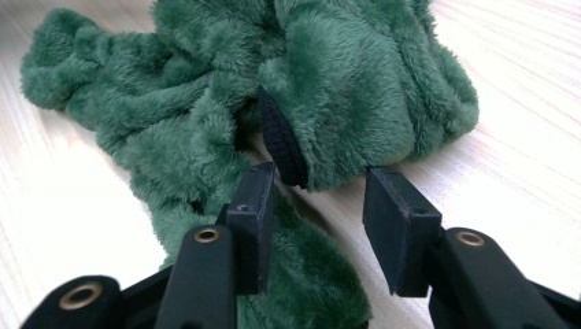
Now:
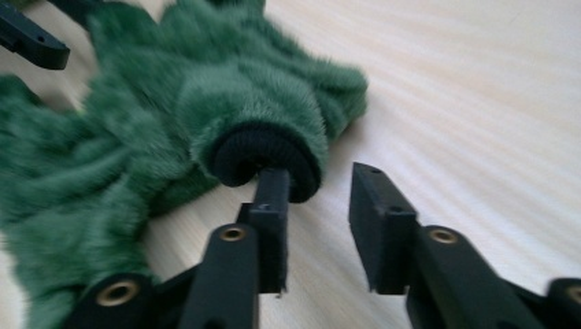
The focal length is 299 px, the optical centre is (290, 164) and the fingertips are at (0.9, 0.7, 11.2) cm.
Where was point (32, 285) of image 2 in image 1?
[152, 196]
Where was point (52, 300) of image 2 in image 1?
[176, 210]
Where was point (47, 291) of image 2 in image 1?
[165, 201]
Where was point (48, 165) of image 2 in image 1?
[140, 81]
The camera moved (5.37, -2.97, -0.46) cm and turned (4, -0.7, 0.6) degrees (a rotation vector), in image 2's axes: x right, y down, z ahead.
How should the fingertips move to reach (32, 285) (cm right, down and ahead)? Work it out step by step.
Same point in image 1: (152, 196)
Lens distortion: small
With the camera's turn undone = (152, 196) rotated by (-4, 0.7, -0.6) degrees = (155, 219)
Shift in x = 155 - 32 = 123 px
Pixels from centre = 155 - 290 = -135 px
Depth = (focal length * move right - pixels from centre * move ahead) / shift = (299 * 5.37 - (-135) * (-0.46)) / 123 = (1605.63 - 62.1) / 123 = 1543.53 / 123 = 12.5 cm
Right of the camera: about -10.9 cm
Down from the camera: about 5.2 cm
From the fingertips = (right, down, depth) - fingertips = (-10.9, 5.2, 12.5) - (0.9, 0.7, 11.2) = (-11.8, 4.5, 1.3) cm
Between the fingers? no
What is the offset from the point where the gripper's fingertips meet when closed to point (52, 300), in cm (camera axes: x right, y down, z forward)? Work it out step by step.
Same point in image 1: (176, 210)
Lens distortion: small
With the camera's turn undone = (176, 210) rotated by (-4, 0.7, -0.6) degrees = (179, 233)
Shift in x = 179 - 52 = 127 px
Pixels from centre = 179 - 290 = -111 px
Depth = (focal length * move right - pixels from centre * move ahead) / shift = (299 * 5.37 - (-111) * (-0.46)) / 127 = (1605.63 - 51.06) / 127 = 1554.57 / 127 = 12.2 cm
Right of the camera: about -9.8 cm
Down from the camera: about 5.7 cm
From the fingertips = (right, down, depth) - fingertips = (-9.8, 5.7, 12.2) - (0.9, 0.7, 11.2) = (-10.7, 5.0, 1.0) cm
Between the fingers? no
